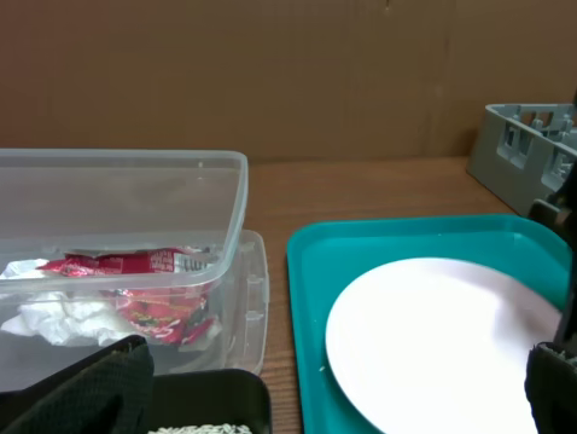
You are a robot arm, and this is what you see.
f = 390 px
Q1. How far does the camera sit from the teal tray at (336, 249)?
(A) 416 millimetres (B) 803 millimetres
A1. (A)

Q2. How far does the large white plate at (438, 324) sit from the gripper fingertips?
(A) 249 millimetres (B) 384 millimetres
A2. (A)

Q3. Looking at the image, how far left or right of the fingertips is the teal tray? (Unit: mm)
A3. Left: 7 millimetres

